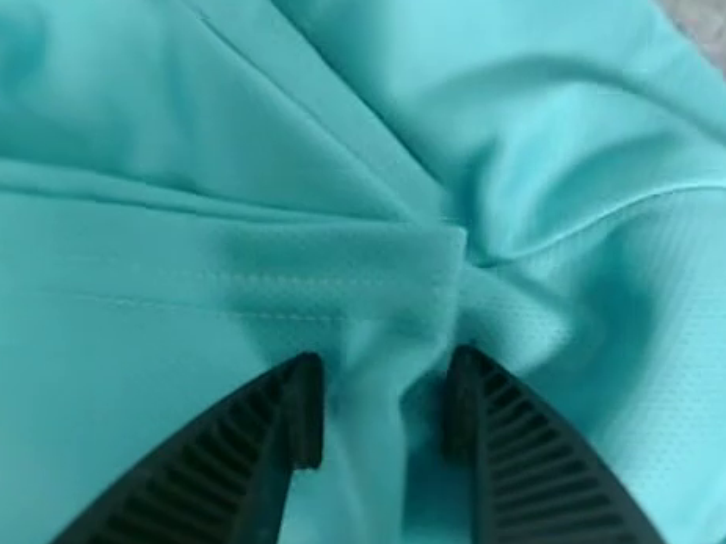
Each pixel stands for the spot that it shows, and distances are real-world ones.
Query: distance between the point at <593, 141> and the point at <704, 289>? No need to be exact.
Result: 33 mm
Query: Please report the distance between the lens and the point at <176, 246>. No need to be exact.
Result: 136 mm
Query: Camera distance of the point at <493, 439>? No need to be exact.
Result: 100 mm
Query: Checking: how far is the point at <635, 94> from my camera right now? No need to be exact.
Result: 128 mm
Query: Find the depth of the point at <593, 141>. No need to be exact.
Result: 127 mm
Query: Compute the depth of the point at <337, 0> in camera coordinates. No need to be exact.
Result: 134 mm
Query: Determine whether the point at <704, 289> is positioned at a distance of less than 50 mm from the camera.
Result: no
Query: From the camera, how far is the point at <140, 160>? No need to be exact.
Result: 138 mm
